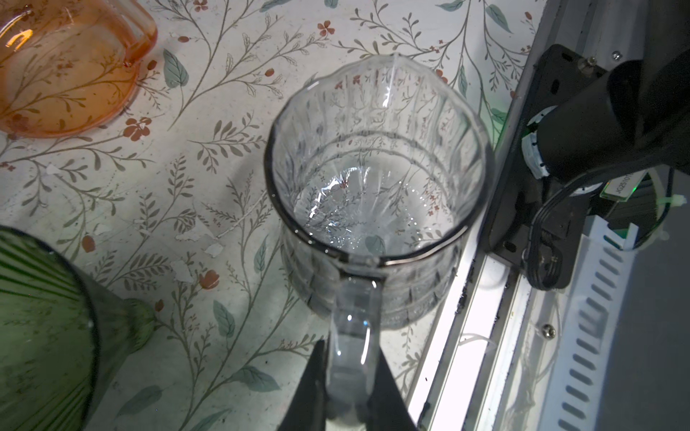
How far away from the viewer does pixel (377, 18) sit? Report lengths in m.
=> Close to 0.215 meters.
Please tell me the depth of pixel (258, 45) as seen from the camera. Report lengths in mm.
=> It's 198 millimeters away.
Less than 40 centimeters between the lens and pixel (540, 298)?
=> Yes
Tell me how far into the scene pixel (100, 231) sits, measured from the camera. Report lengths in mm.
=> Maybe 160 millimeters.
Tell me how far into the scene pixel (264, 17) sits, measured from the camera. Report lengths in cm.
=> That's 20.4 centimeters.
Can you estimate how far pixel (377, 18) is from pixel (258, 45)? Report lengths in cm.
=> Close to 10.7 centimeters.
